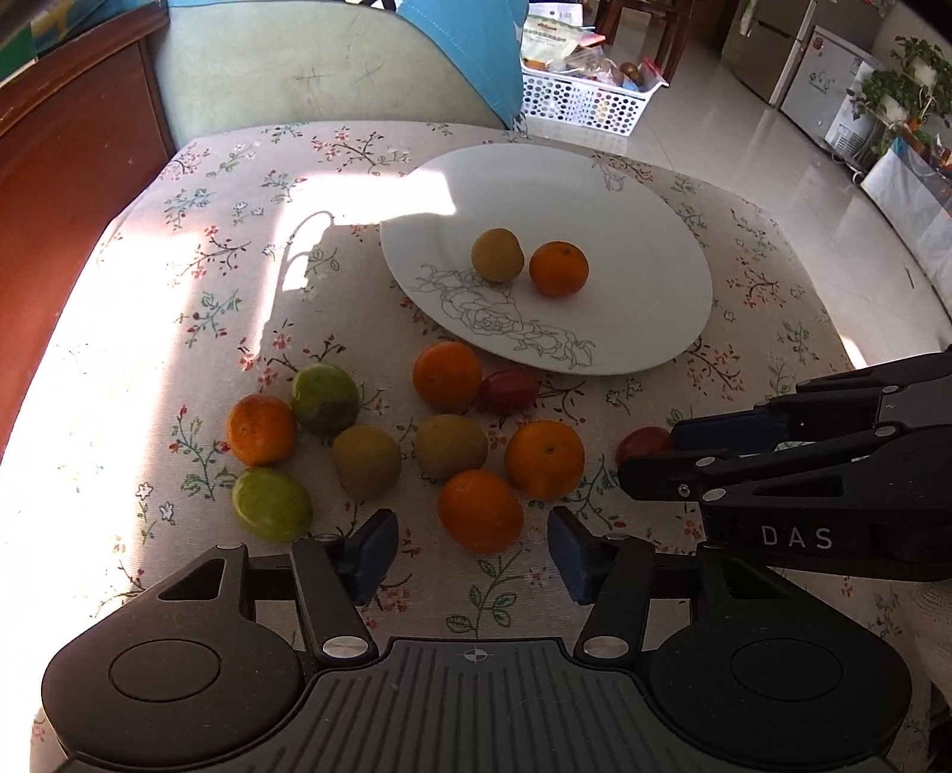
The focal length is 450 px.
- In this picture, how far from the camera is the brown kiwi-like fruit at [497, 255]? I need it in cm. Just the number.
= 21.5
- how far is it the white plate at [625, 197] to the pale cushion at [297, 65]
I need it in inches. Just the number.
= 11.2
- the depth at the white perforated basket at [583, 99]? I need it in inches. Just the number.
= 37.9
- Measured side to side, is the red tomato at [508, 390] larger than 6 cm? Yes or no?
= no
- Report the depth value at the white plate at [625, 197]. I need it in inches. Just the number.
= 11.1
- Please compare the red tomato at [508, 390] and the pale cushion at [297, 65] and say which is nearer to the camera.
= red tomato
